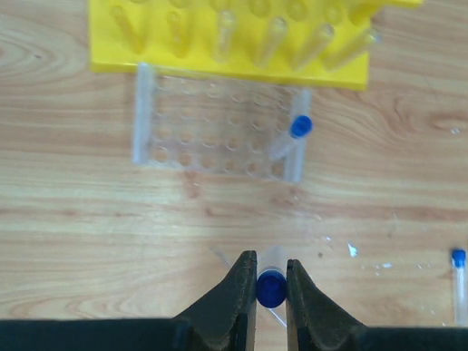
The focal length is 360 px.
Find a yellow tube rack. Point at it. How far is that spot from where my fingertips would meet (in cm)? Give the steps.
Where the fingertips would meet: at (272, 265), depth ≈ 14.9 cm
Yellow tube rack: at (176, 36), depth ≈ 24.0 cm
Ahead = object depth - fingertip depth = 24.0 - 14.9 = 9.1 cm
Right of the fingertips ≈ -6.6 cm
Down from the fingertips ≈ -14.4 cm
Distance = √(ahead² + right² + down²) = √(9.1² + (-6.6)² + (-14.4)²) = 18.3 cm
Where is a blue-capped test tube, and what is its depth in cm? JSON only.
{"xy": [459, 254], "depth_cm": 36.5}
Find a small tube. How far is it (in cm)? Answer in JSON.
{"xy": [324, 34], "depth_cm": 23.0}
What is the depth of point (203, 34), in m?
0.282
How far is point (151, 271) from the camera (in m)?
0.313
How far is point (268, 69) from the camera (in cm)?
29.6
